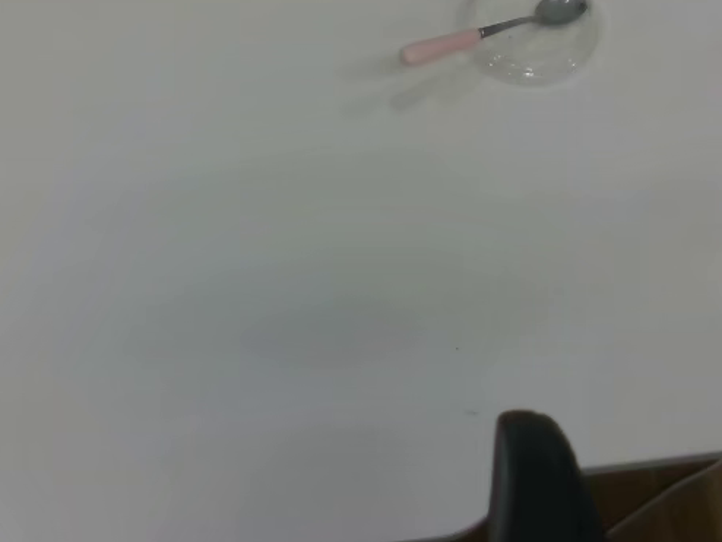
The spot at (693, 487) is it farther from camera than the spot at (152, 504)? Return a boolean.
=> true
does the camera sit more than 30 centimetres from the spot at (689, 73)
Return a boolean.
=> true
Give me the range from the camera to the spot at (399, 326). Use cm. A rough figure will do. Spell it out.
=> fifty centimetres
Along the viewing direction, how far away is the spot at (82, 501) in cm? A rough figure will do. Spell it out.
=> forty-six centimetres
